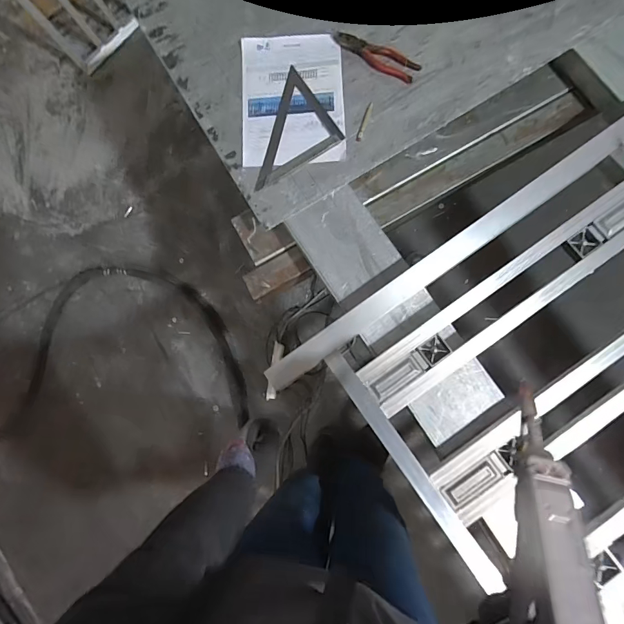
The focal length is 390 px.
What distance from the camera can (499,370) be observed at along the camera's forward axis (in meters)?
1.162

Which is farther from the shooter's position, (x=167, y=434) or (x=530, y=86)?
(x=167, y=434)

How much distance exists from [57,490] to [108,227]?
0.953 m

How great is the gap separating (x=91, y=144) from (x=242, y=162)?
1.052m

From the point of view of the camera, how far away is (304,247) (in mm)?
750

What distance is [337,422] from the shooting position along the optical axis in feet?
4.314

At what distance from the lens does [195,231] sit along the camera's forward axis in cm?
142.9

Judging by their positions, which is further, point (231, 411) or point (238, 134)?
point (231, 411)

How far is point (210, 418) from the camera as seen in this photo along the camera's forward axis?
1337mm

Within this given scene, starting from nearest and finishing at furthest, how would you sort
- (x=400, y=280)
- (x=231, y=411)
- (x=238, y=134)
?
(x=400, y=280) → (x=238, y=134) → (x=231, y=411)

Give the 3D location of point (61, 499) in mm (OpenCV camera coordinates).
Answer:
(-875, 654, 1353)

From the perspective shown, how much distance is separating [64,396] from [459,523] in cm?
133.6

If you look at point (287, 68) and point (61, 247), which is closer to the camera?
point (287, 68)

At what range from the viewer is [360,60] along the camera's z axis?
2.632 feet

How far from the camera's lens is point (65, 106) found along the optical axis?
59.51 inches

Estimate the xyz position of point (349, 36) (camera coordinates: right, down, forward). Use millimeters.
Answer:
(77, -564, 792)

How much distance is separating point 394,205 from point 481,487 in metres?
0.544

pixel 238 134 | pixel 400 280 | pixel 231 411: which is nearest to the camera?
pixel 400 280

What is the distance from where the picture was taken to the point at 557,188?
0.701 meters

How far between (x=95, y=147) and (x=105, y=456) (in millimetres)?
1145

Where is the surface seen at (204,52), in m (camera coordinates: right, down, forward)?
(-0.229, -0.553, 0.825)

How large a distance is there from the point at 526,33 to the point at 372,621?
104.9 centimetres

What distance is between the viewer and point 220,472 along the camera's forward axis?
524 millimetres
